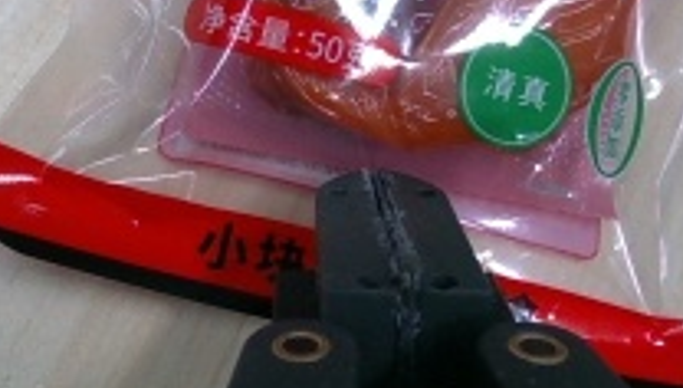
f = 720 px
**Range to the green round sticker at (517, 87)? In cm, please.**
10.2 cm

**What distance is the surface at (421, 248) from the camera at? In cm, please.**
8.2 cm

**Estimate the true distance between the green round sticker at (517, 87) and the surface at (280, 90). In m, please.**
0.034 m

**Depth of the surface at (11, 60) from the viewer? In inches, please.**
4.4 in

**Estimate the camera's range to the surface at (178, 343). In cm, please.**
10.7 cm

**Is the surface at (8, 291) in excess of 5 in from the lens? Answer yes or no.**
no

